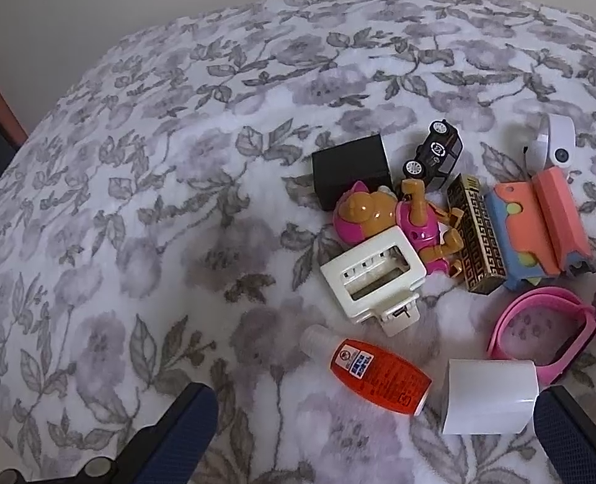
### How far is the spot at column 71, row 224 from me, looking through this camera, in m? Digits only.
0.354

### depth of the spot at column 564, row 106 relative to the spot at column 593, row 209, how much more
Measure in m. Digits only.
0.058

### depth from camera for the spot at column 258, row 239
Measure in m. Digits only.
0.268

